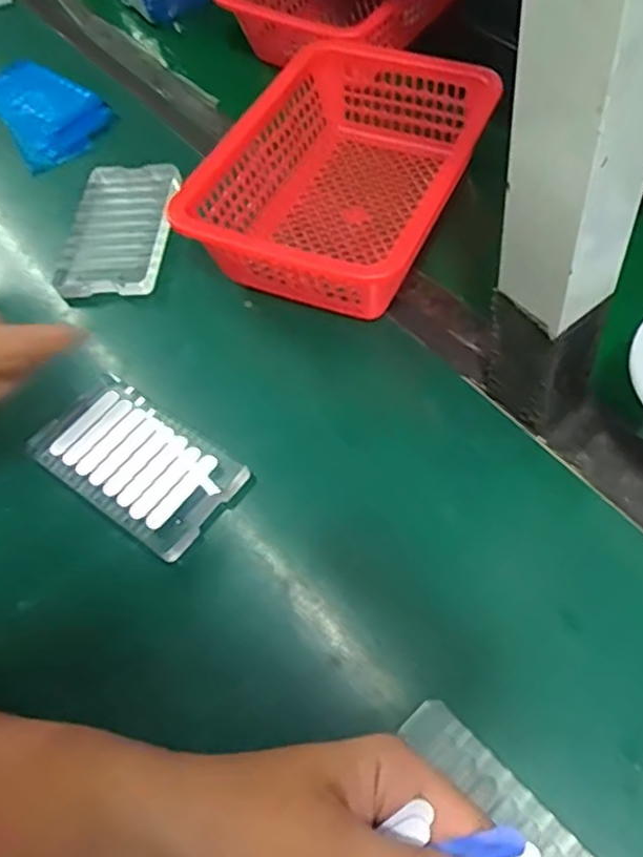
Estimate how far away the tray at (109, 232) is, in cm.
51.3
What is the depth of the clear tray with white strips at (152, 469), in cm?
41.3
